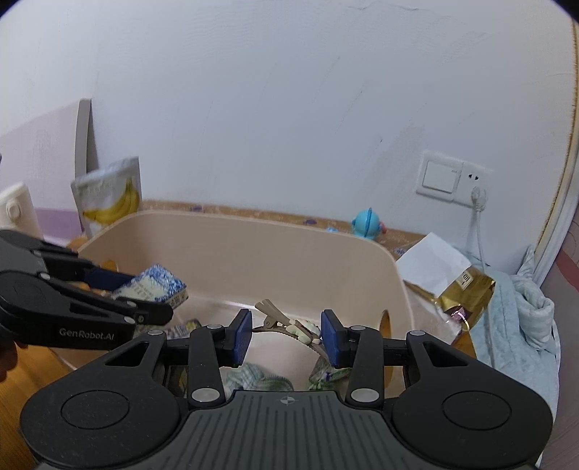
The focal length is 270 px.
Give me the depth of the spot at pixel (252, 92). A rough figure will do. Answer: 443 mm
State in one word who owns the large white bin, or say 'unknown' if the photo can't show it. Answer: Unknown
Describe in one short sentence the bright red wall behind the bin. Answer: The wall behind the bin is not bright red; it is a pale greyish white.
Camera-wise, the spot at pixel (341, 146) or the spot at pixel (447, 310), which is closer? Answer: the spot at pixel (447, 310)
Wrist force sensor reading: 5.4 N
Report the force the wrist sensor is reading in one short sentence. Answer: The wrist force sensor is reading 5.4 N.
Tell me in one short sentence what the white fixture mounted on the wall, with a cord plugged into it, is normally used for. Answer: It is normally used to supply electrical power to plugged-in devices.
Which lies at a shorter distance from the camera: the spot at (290, 325) or the spot at pixel (497, 306)? Answer: the spot at (290, 325)
